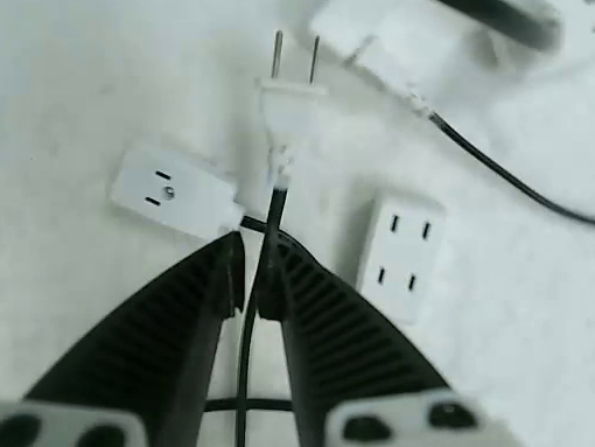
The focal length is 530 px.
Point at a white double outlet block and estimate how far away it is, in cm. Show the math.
Location: (398, 258)
Opposite edges: (364, 249), (433, 266)
Size in pixels = √((433 - 364)² + (266 - 249)²) = 71 px
Physical size ≈ 2.8 cm
Depth = focal length · physical size / size in pixels = 530 · 2.8 / 71 = 20.9 cm
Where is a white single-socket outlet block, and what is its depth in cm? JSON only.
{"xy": [170, 191], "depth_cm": 23.5}
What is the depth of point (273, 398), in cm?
24.5
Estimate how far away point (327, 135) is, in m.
0.228
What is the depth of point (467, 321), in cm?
22.2
